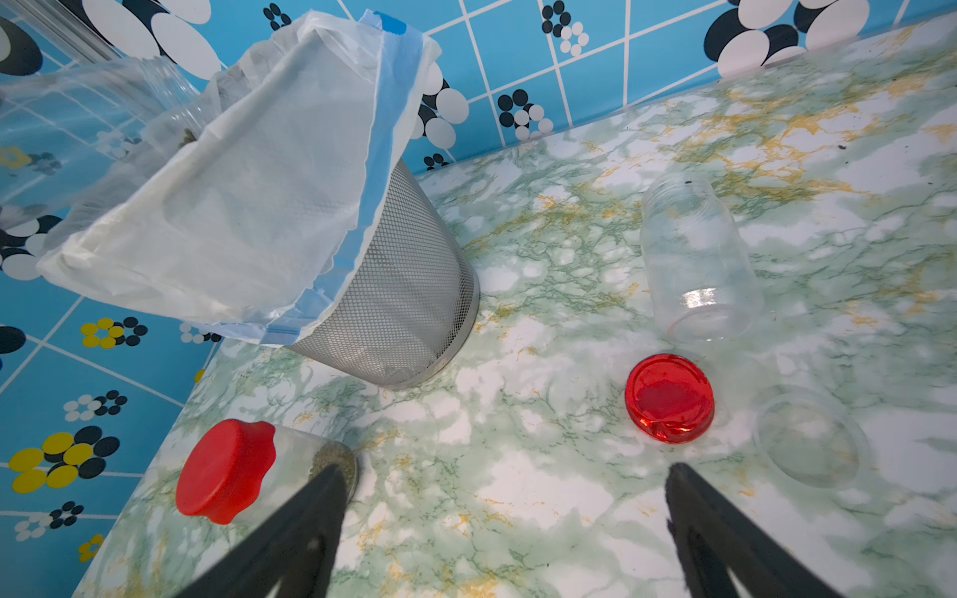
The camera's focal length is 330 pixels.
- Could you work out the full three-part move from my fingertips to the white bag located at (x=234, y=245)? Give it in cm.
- left by 15.1 centimeters, up by 2.6 centimeters, forward by 11.6 centimeters
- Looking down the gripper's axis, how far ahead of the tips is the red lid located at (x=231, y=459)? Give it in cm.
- about 10.9 centimeters
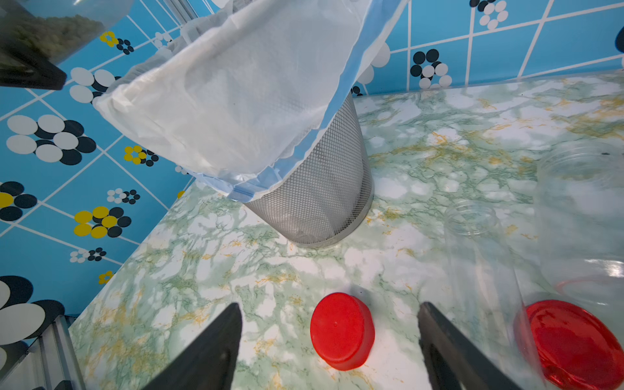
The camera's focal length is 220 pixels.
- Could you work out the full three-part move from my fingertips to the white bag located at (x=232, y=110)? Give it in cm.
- left by 6.5 centimeters, up by 6.7 centimeters, forward by 9.5 centimeters
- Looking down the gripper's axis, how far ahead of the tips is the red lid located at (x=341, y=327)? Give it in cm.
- about 8.7 centimeters
